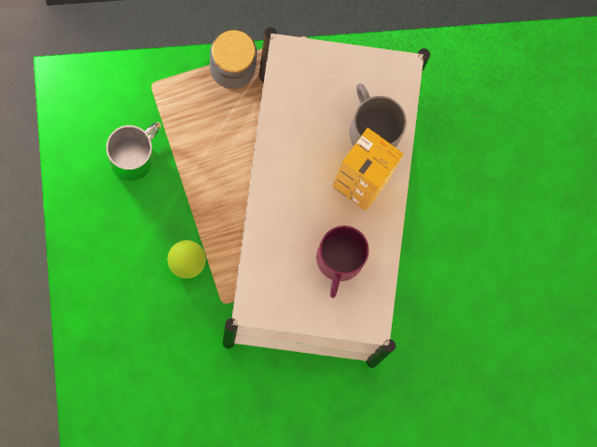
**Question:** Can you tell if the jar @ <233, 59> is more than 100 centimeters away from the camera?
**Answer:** Yes.

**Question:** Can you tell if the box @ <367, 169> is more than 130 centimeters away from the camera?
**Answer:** Yes.

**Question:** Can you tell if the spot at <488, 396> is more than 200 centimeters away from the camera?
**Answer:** Yes.

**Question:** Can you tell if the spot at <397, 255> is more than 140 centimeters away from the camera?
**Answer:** Yes.

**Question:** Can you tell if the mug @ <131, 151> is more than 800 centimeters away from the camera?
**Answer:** No.

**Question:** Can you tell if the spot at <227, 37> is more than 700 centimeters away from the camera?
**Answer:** No.

